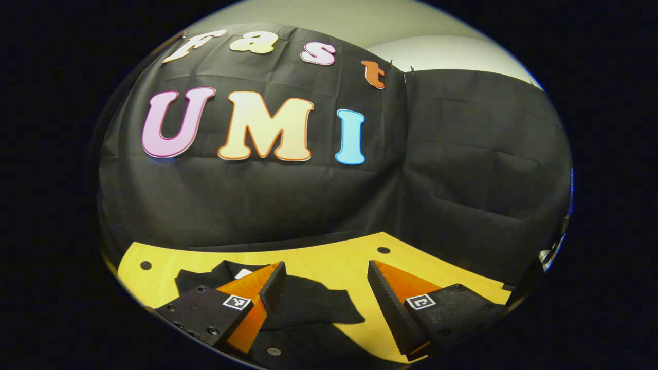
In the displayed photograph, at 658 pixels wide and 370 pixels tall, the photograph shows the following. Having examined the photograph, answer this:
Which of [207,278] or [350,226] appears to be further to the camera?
[350,226]

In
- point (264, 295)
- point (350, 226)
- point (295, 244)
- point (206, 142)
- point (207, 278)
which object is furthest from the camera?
point (350, 226)

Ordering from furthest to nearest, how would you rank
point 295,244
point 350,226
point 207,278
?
point 350,226, point 295,244, point 207,278

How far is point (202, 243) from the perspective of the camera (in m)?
0.42

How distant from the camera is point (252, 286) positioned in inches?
3.25

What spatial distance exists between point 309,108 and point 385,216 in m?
0.71

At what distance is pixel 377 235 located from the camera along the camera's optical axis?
65.7 centimetres

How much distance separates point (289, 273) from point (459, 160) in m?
0.87

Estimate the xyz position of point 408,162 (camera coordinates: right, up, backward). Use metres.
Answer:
(0.444, 0.155, -0.824)

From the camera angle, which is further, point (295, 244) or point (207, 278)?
point (295, 244)

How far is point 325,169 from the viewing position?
624 millimetres

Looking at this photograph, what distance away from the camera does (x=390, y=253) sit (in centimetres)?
51.0

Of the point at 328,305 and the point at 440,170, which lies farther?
the point at 440,170

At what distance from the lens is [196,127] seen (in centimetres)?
36.6

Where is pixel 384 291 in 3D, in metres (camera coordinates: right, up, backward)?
(0.037, -0.079, -0.082)

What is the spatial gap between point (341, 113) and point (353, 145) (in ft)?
0.55

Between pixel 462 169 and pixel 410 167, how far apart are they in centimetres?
29.9

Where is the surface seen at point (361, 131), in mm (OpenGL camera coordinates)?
(146, 284, -690)

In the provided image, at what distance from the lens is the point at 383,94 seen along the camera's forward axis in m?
0.74

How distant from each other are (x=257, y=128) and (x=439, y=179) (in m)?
0.84

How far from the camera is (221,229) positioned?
45.7 cm

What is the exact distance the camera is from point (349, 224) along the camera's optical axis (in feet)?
2.42

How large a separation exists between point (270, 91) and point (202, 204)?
515 mm
